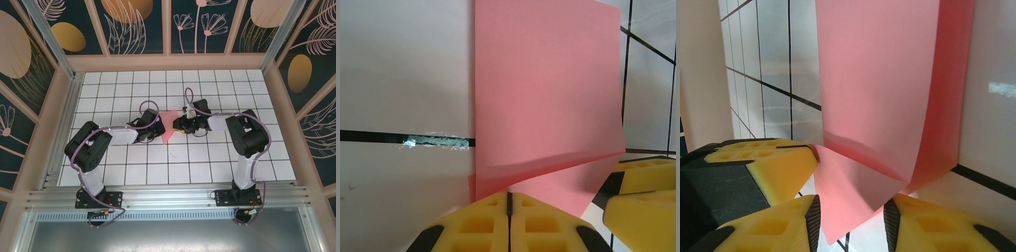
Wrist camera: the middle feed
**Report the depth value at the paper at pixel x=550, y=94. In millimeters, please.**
I'd say 126 millimeters.

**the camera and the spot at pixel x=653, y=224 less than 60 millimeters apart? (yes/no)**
no

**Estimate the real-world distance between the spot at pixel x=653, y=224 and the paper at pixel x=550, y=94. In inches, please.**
Best guess: 3.2 inches.

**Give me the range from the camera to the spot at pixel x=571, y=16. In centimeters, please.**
Roughly 13.5 centimeters from the viewpoint.

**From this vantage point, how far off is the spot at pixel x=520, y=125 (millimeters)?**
Close to 115 millimeters.

